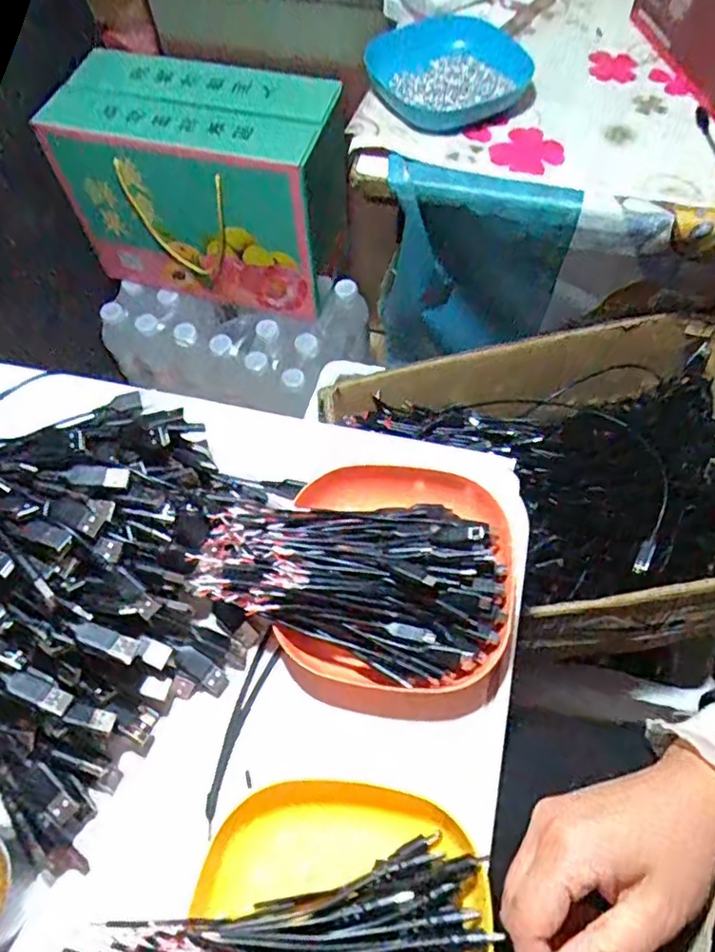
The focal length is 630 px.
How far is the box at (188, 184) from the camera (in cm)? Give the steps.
Opposite edges: (31, 125), (344, 125)
Physical span ≈ 40.6 cm
Span in the image = 344 - 31 = 313 px
Depth = focal length * physical span / span in the image = 630 * 40.6 / 313 = 81.7 cm
